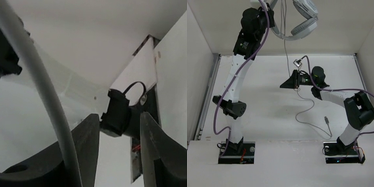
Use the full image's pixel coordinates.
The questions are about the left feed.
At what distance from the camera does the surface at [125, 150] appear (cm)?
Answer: 65.3 cm
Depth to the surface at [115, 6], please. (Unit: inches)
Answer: 27.9 in
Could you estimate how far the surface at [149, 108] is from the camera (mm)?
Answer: 591 mm
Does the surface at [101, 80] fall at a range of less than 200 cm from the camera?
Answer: yep
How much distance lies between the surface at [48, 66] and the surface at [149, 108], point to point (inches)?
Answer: 10.8 in
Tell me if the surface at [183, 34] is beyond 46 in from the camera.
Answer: nope
